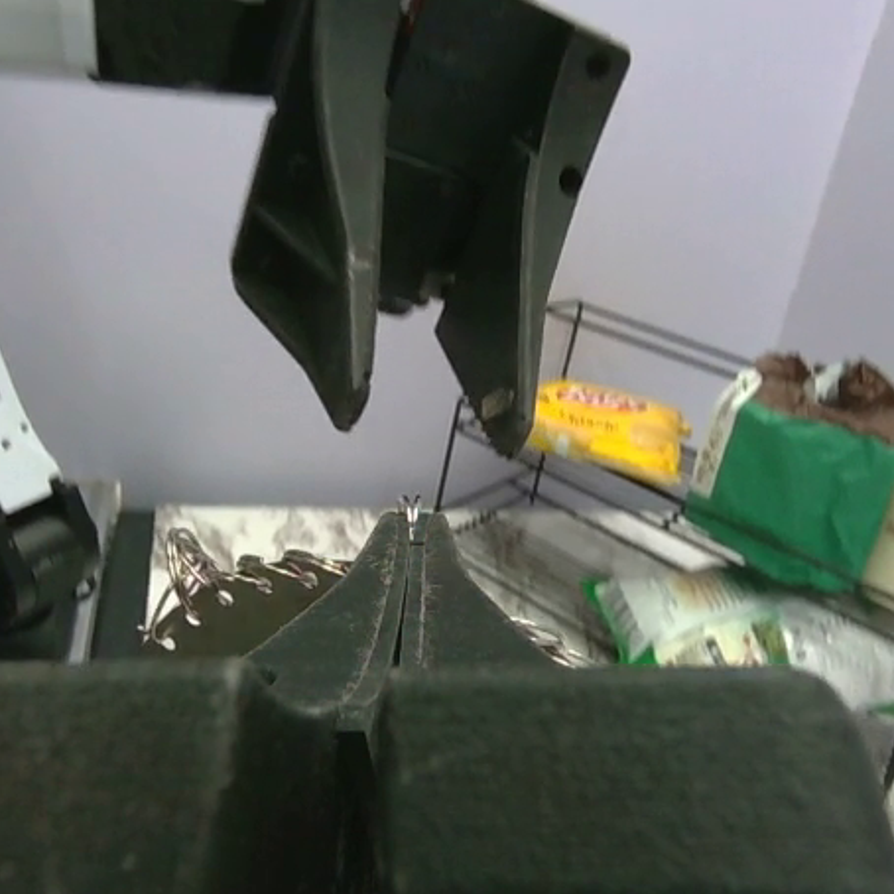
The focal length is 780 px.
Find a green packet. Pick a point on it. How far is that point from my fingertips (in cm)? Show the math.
Where the fingertips would meet: at (414, 534), depth ~ 14.9 cm
Green packet: at (670, 619), depth ~ 60.0 cm
Forward = object depth - fingertip depth = 60.0 - 14.9 = 45.1 cm
Right of the fingertips ~ 18.0 cm
Down from the fingertips ~ 12.6 cm
Distance = sqrt(forward**2 + right**2 + down**2) = sqrt(45.1**2 + 18.0**2 + 12.6**2) = 50.2 cm
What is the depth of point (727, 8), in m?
0.762
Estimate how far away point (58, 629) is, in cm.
50.6
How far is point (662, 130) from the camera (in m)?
0.794
